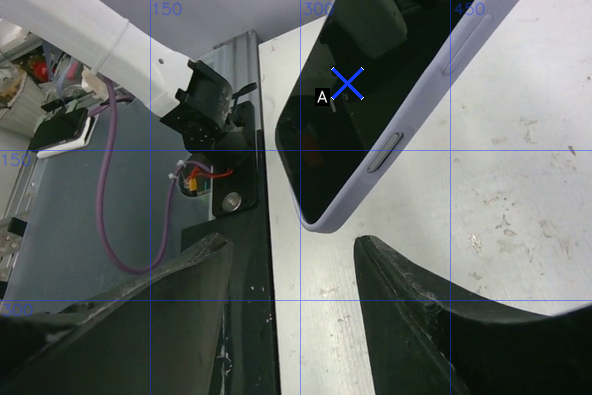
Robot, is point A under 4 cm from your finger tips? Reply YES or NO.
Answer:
NO
